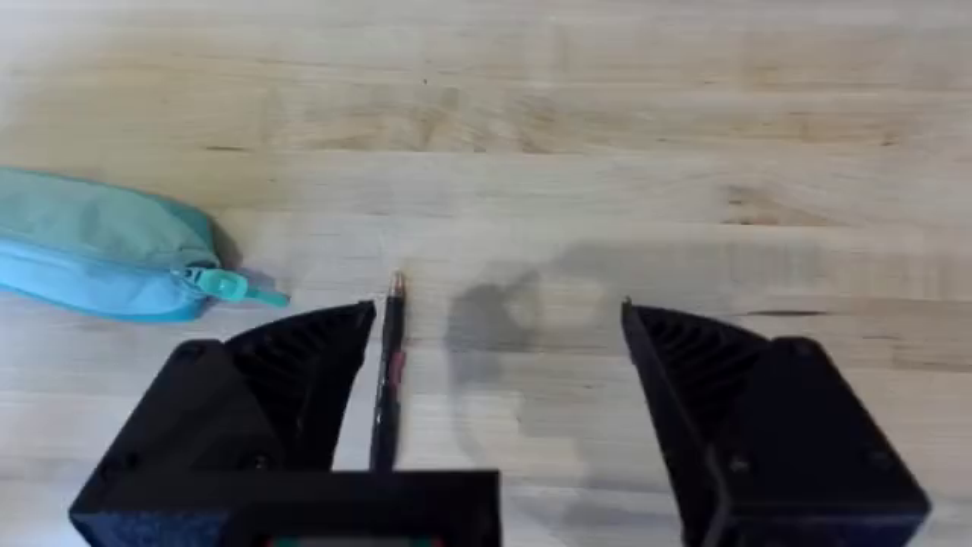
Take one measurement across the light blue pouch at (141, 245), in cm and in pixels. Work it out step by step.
True size: about 8.3 cm
Edges: (126, 319), (151, 197)
Apparent size = sqrt((151 - 126)^2 + (319 - 197)^2) = 125 px
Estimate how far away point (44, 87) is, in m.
0.42
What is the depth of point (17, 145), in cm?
41.7
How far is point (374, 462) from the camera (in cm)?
38.1
